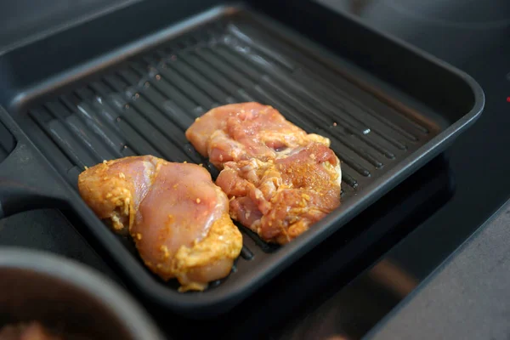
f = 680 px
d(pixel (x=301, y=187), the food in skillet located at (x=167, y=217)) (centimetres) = 9.5
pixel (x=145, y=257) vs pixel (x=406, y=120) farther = pixel (x=406, y=120)
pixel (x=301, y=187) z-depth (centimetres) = 47.3
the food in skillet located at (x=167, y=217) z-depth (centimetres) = 44.5
